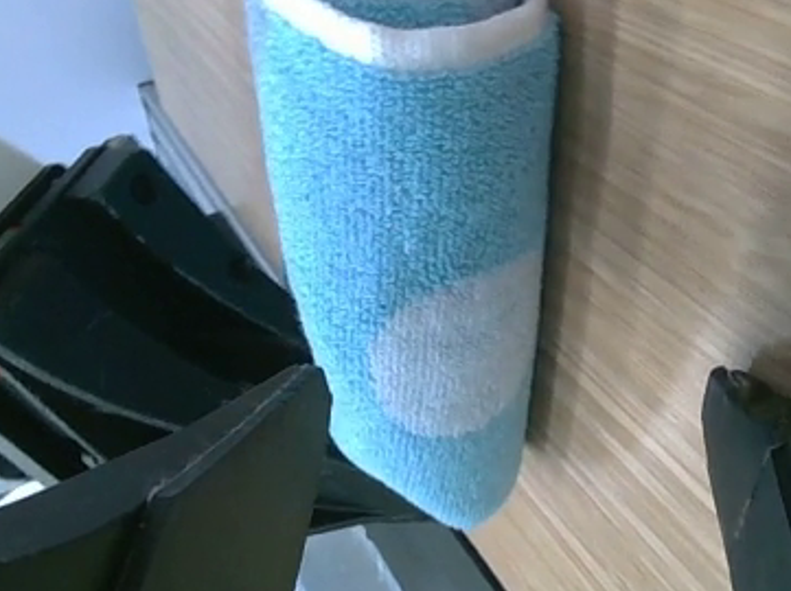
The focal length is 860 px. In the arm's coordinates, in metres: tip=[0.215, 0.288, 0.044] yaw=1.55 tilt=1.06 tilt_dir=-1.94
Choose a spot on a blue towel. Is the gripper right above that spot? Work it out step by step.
Blue towel: at (404, 38)
Where the gripper would land: (662, 334)
Error right in the picture: about -0.026 m
Error up in the picture: about 0.055 m
Picture right, in the arm's axes = (cos(yaw), sin(yaw)) = (cos(1.55), sin(1.55)) = (0.021, 1.000)
Picture up, in the arm's axes = (-sin(yaw), cos(yaw)) = (-1.000, 0.021)
Move = error right * picture right + error up * picture up = -0.026 * (0.021, 1.000) + 0.055 * (-1.000, 0.021) = (-0.056, -0.025) m
Target = tip + move = (0.215, 0.288) + (-0.056, -0.025) = (0.159, 0.263) m
Length of the move = sqrt((-0.056)^2 + (-0.025)^2) = 0.061 m
Lined up (within 0.02 m)? 0.061 >= 0.02, so no
